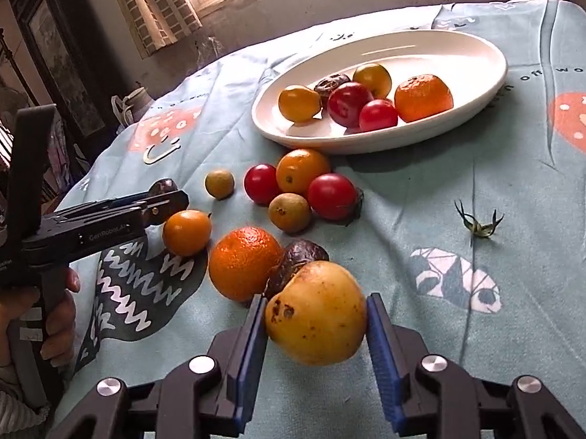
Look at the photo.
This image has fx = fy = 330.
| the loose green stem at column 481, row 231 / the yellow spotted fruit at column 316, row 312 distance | 4.1 inches |
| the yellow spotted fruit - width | 1.4 inches |
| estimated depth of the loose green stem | 6.1 inches |
